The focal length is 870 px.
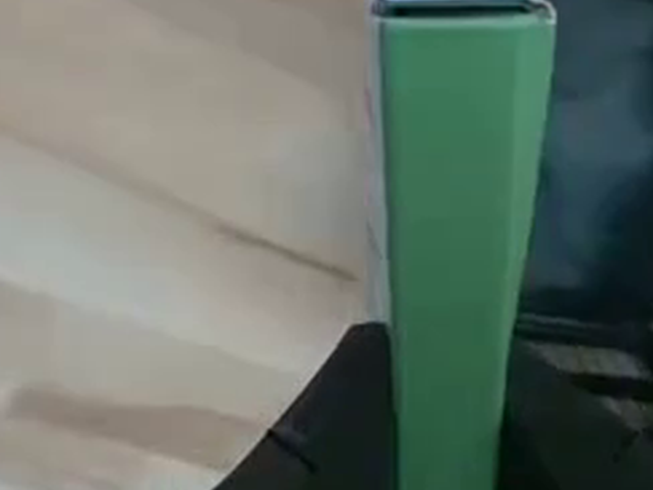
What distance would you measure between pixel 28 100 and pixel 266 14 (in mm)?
70

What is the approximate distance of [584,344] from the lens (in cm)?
29.9

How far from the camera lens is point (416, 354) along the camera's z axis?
0.072m

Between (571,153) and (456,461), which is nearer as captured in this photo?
(456,461)

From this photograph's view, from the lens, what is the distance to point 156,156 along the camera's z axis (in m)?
0.254

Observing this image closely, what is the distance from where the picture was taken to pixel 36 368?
278 mm

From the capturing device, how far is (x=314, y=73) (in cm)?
25.1

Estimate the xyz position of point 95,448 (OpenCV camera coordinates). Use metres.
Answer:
(-0.077, 0.067, 0.293)

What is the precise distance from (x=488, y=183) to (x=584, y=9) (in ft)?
0.680

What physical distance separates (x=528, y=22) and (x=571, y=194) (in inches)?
8.88

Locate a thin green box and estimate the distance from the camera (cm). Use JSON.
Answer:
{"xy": [450, 228], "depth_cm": 6.7}

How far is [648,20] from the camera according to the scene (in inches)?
10.03

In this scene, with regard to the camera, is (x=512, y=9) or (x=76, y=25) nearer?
(x=512, y=9)

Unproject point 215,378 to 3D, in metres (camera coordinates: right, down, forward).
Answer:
(-0.036, 0.044, 0.289)

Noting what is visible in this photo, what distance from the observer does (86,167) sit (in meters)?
0.253

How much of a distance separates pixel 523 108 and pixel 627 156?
0.226 metres

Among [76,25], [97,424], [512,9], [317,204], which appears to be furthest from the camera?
[97,424]

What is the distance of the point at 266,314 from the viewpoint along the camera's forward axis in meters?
0.281
